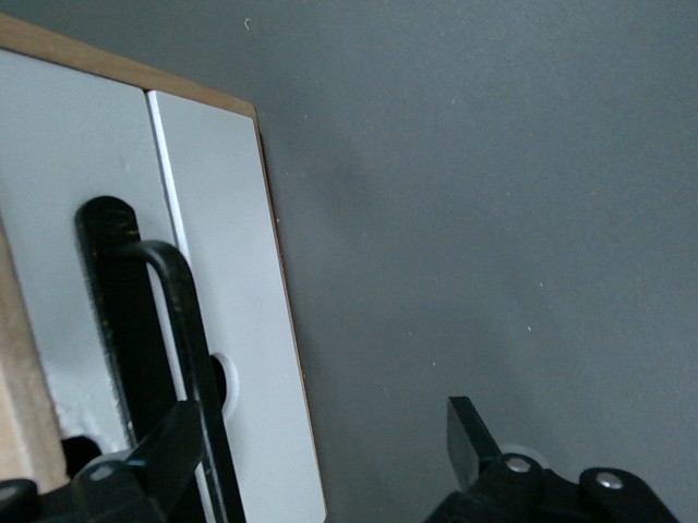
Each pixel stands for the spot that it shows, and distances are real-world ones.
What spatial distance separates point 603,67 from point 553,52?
3.0cm

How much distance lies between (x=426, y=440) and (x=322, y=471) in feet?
0.324

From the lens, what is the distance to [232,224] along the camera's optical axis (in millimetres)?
267

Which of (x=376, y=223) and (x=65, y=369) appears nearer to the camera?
(x=65, y=369)

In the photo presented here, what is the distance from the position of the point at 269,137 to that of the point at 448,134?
0.133 meters

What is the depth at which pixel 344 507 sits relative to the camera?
1.192ft

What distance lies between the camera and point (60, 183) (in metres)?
0.162

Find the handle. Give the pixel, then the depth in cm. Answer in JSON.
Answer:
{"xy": [165, 349], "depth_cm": 20.0}

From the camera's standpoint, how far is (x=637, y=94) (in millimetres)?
251

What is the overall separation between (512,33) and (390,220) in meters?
0.141

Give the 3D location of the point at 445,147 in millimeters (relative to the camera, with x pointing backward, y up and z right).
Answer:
(-287, 81, 63)

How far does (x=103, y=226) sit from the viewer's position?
0.174m

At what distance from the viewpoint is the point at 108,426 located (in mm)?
170

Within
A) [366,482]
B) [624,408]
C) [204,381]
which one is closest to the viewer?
[204,381]

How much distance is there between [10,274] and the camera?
0.141 m

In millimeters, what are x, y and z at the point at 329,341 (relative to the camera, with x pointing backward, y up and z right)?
(-337, -60, -18)

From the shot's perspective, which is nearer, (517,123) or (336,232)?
(517,123)

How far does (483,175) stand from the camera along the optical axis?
28.4cm
